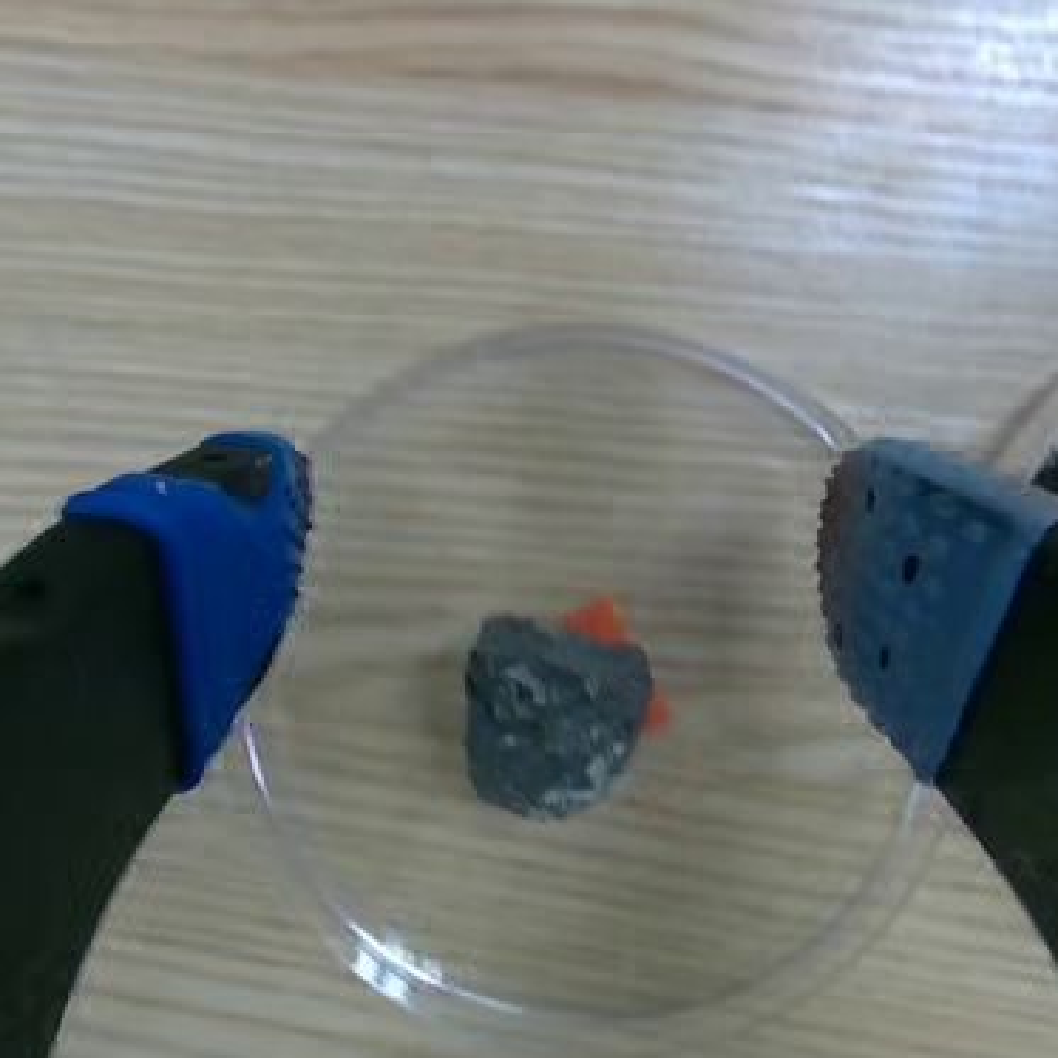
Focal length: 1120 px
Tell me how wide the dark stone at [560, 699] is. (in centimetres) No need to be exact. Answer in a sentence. My estimate is 2 cm.
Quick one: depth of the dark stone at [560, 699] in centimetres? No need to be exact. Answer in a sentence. Its depth is about 13 cm.
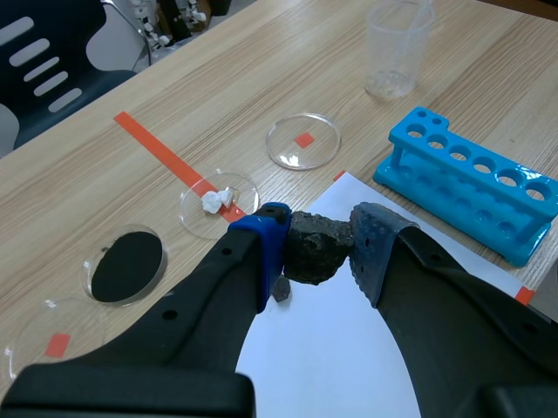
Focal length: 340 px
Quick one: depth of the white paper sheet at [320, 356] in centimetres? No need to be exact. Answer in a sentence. Its depth is about 29 cm.
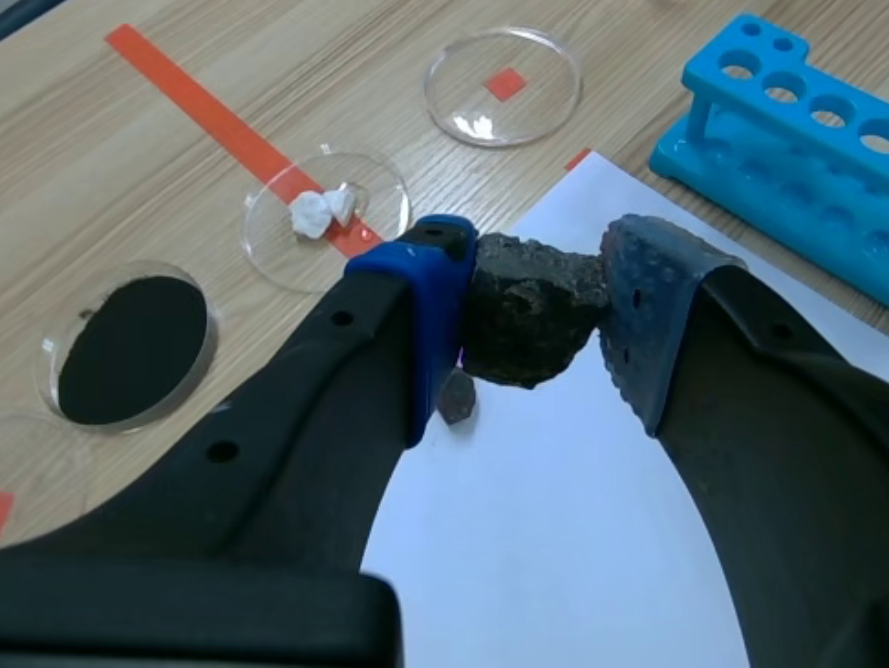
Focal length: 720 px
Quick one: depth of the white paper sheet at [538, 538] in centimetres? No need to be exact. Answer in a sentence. Its depth is about 29 cm.
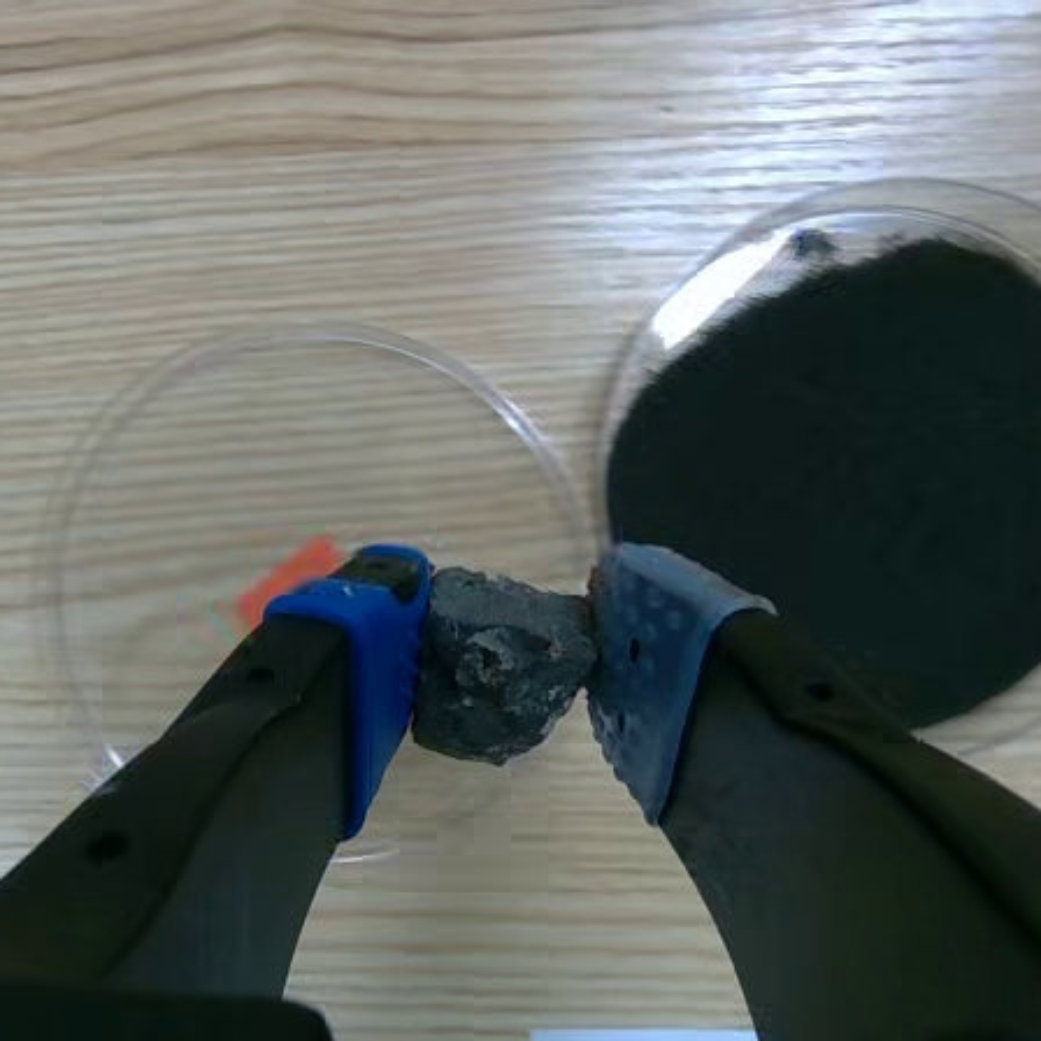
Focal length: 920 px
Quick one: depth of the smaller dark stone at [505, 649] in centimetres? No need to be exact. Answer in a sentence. Its depth is about 13 cm.
